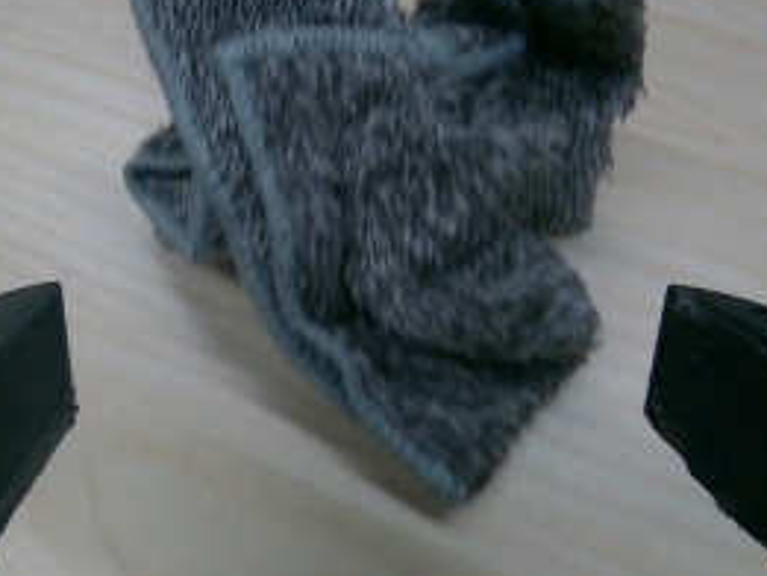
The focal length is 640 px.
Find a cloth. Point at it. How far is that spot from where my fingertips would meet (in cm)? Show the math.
Where the fingertips would meet: pixel (352, 301), depth: about 11.2 cm
Cloth: pixel (401, 189), depth: about 14.5 cm
Forward = object depth - fingertip depth = 14.5 - 11.2 = 3.3 cm
Right of the fingertips: about 1.4 cm
Down from the fingertips: about -2.3 cm
Straight-line distance = sqrt(forward^2 + right^2 + down^2) = sqrt(3.3^2 + 1.4^2 + (-2.3)^2) = 4.3 cm
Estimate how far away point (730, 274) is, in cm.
18.0
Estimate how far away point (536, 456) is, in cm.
15.6
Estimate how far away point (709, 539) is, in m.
0.146
